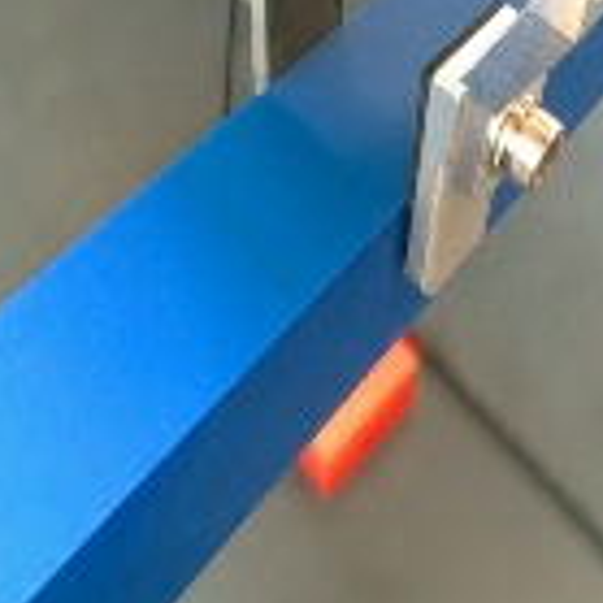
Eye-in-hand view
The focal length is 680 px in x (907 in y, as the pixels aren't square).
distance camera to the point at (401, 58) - 16.1 cm.
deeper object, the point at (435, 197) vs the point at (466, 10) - The point at (466, 10).
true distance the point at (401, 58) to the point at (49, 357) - 9.4 cm.
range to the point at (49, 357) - 12.3 cm.
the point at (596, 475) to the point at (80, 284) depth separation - 20.5 cm.
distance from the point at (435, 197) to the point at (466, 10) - 5.8 cm.
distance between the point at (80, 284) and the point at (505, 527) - 27.6 cm.
